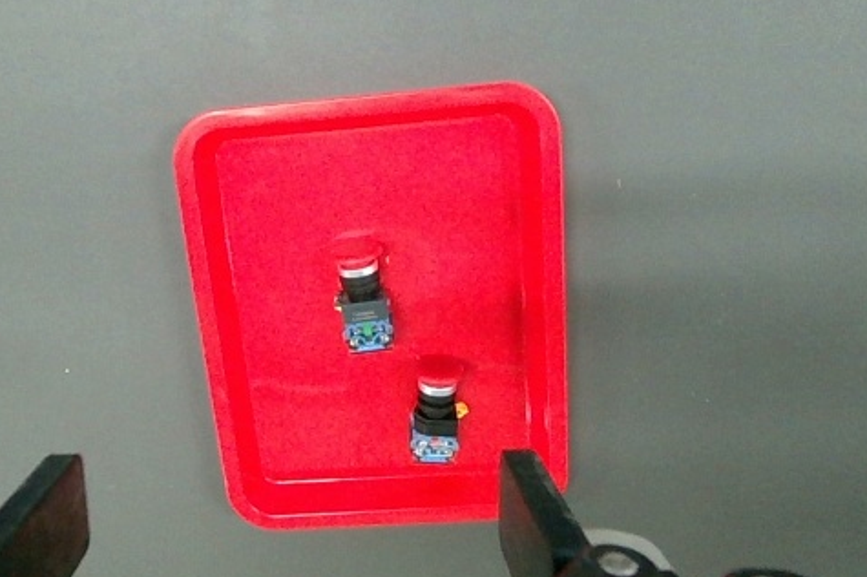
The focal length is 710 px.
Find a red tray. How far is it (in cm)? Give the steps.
Pixel: (440, 176)
Edge pixels: (362, 98), (404, 523)
Span in the image = sqrt((404 - 362)**2 + (523 - 98)**2) = 427 px
Actual span ~ 33.2 cm
Distance = focal length * actual span / span in the image = 710 * 33.2 / 427 = 55.2 cm
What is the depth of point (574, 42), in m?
0.485
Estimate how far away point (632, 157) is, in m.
0.501
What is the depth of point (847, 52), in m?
0.474
